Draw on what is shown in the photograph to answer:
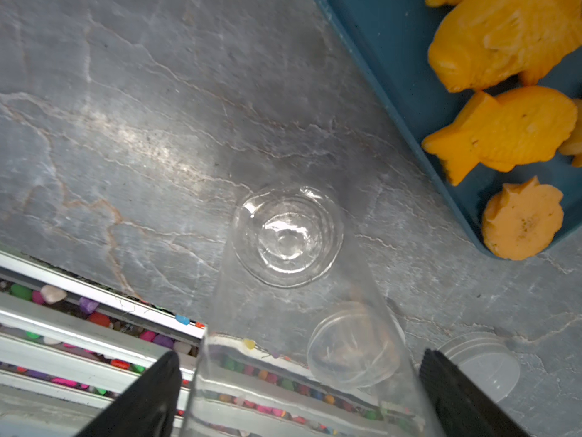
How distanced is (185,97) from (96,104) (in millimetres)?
37

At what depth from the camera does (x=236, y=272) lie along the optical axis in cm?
15.9

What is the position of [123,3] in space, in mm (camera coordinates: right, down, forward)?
(-64, -76, 106)

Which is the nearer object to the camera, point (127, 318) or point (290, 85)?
point (290, 85)

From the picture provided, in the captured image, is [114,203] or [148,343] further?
[148,343]

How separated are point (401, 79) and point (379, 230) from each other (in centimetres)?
7.3

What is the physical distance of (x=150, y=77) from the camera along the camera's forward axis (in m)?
0.117

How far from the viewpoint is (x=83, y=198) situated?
13.8cm

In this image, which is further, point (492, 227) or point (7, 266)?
point (7, 266)

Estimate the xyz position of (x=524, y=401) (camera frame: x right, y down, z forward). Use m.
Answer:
(0.210, 0.153, 0.248)

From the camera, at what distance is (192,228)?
0.487ft

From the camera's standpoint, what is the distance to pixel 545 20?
9.7cm

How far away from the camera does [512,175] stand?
0.475 feet

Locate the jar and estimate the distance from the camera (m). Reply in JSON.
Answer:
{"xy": [288, 235], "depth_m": 0.153}

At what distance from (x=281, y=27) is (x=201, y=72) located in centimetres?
3.8

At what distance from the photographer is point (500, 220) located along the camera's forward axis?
0.137 metres

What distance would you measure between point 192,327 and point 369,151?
0.159 metres

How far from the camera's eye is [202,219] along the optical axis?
14.7 cm
